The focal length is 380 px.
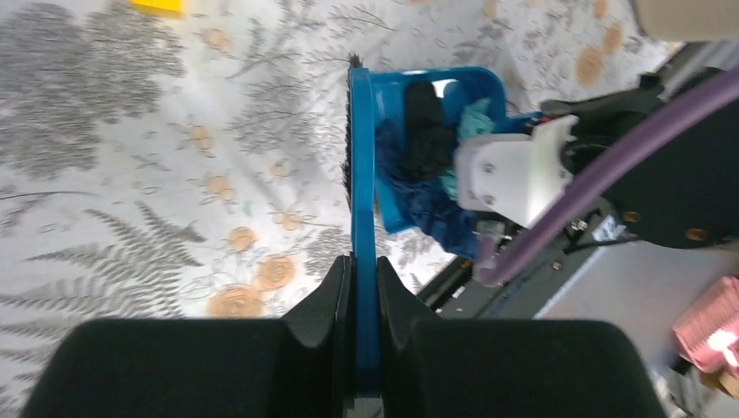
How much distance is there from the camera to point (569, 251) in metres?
0.438

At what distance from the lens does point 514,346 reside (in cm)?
3.3

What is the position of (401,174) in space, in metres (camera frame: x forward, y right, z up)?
(0.299, 0.024, 0.031)

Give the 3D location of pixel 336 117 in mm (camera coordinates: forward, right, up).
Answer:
(283, -26, 72)

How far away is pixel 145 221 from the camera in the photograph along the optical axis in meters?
0.246

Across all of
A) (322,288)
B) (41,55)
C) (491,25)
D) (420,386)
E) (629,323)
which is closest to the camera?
(420,386)

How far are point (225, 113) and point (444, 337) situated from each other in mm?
252

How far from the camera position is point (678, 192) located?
0.133 m

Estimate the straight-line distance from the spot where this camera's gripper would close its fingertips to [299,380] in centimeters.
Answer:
10.5

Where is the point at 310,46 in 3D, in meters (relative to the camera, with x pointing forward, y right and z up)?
(0.261, -0.042, 0.116)

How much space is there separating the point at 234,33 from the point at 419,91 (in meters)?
0.135

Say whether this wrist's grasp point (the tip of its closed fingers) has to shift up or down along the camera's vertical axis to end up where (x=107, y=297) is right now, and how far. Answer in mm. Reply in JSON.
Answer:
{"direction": "down", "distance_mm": 38}

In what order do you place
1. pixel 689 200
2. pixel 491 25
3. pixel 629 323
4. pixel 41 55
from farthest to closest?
pixel 629 323
pixel 491 25
pixel 41 55
pixel 689 200

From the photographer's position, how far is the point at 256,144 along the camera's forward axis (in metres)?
0.263

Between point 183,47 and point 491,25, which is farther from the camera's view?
point 491,25

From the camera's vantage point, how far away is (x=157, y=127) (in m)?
0.234

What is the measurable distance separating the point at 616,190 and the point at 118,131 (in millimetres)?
268

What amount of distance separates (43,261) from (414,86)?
0.895 ft

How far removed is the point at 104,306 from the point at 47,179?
0.291ft

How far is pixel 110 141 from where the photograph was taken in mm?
226

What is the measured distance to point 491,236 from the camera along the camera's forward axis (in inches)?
8.66

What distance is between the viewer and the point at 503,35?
32.6cm

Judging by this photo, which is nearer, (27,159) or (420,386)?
(420,386)

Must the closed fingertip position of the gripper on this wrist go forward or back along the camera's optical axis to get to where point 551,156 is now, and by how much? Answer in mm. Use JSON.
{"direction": "forward", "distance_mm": 62}

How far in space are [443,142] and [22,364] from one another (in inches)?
12.61

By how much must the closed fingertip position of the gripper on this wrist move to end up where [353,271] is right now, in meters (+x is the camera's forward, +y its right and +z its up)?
(-0.029, -0.004, 0.000)

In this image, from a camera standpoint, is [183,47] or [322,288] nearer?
[322,288]
